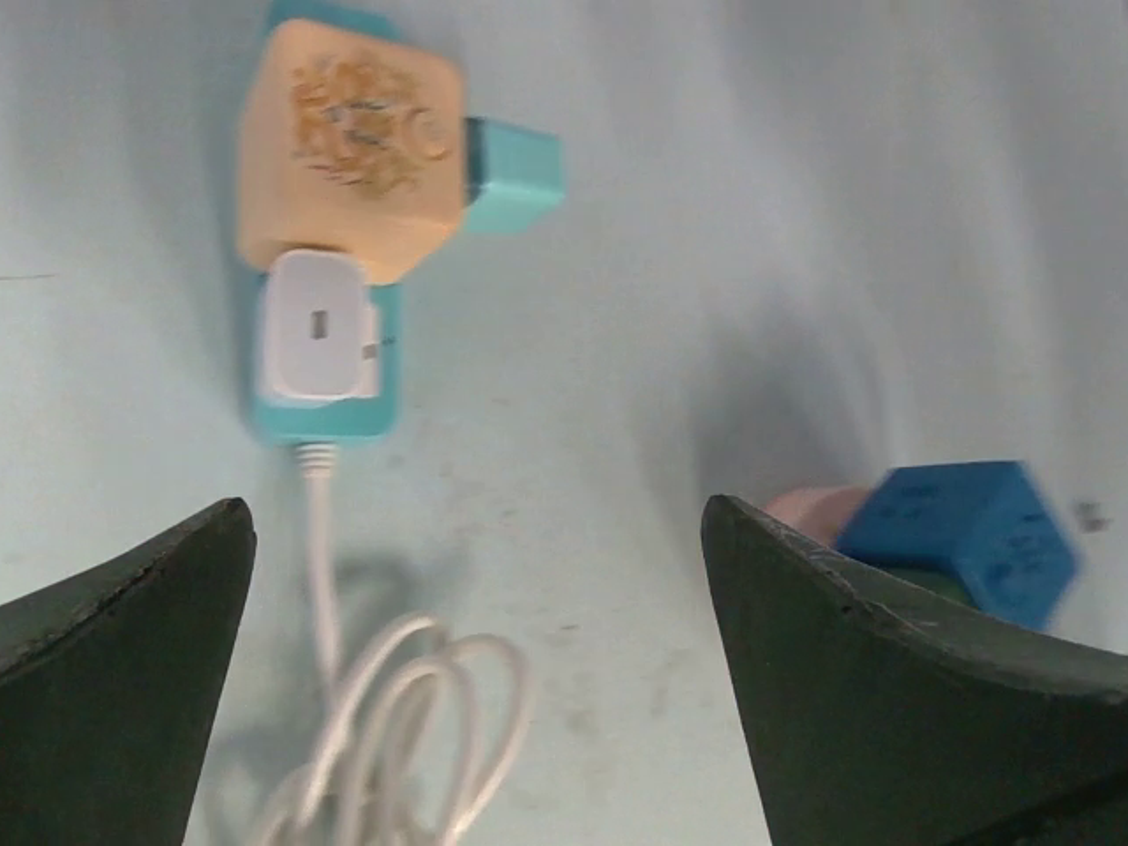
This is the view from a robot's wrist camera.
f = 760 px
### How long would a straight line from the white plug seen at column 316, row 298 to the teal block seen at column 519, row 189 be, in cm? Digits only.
8.0

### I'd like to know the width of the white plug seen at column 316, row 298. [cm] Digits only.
3.1

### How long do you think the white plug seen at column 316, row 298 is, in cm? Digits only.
4.4

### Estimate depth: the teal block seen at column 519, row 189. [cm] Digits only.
25.1

